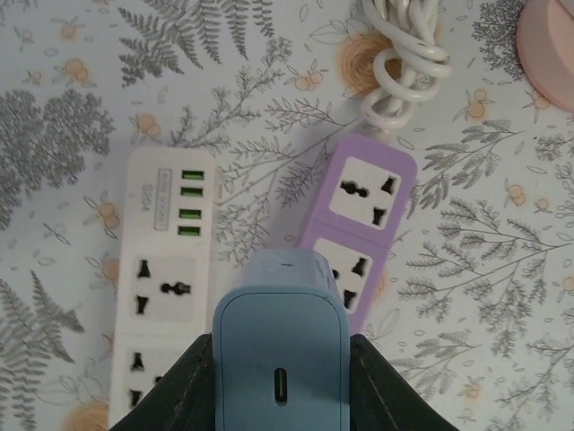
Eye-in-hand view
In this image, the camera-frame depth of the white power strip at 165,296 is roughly 209 mm.
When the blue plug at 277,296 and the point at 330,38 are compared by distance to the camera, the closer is the blue plug at 277,296.
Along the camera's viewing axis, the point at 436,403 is 246 mm out.
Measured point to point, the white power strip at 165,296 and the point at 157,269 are 15 mm apart.
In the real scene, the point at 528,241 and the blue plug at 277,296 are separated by 243 mm, point to point.
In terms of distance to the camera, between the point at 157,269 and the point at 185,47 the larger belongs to the point at 185,47.
